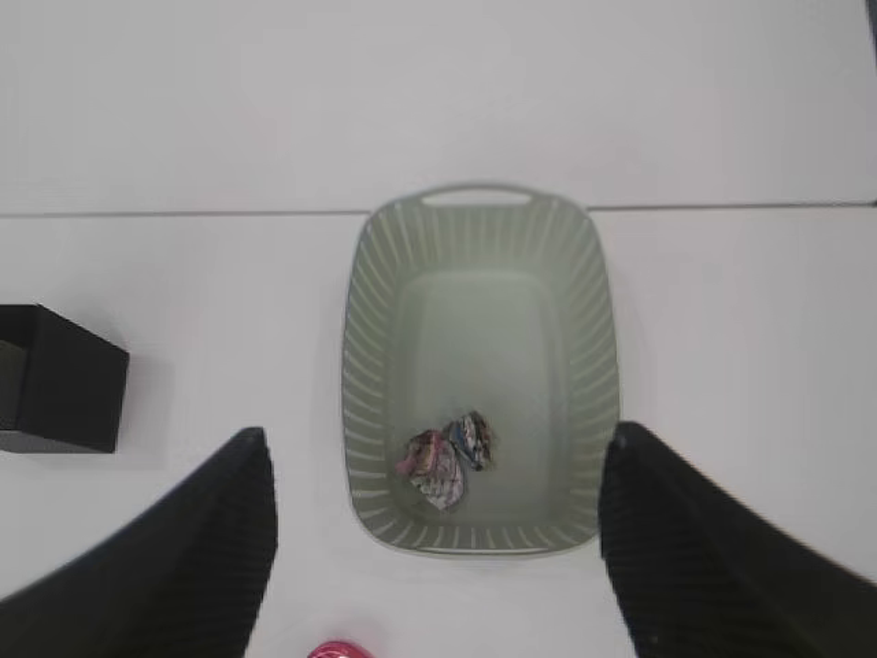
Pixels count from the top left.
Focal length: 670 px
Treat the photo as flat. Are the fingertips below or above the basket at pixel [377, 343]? In the photo, the fingertips are below the basket at pixel [377, 343].
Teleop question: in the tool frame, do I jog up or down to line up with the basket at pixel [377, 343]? Shift down.
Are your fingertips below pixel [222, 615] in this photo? No.
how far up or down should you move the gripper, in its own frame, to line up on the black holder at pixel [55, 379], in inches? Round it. Move the gripper 6 inches down.
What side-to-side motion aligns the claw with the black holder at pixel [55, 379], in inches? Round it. 9 inches to the left, more or less.
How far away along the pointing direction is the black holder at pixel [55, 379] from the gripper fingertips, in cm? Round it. That'd be 27 centimeters.
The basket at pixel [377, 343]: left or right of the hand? Left.
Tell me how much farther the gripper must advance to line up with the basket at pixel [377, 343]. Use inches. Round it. Approximately 12 inches.
